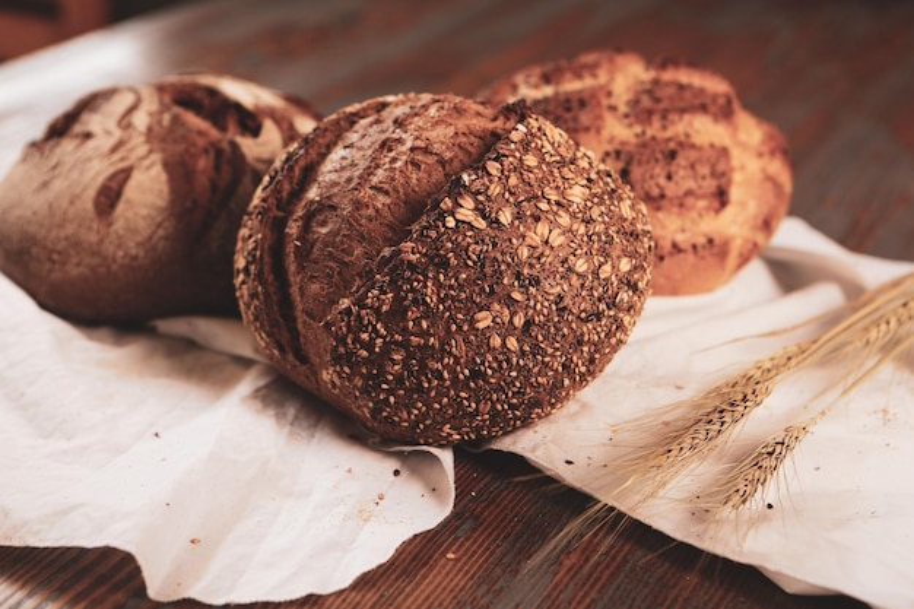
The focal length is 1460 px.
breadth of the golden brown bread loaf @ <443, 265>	190 mm.
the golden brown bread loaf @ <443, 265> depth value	654 mm.
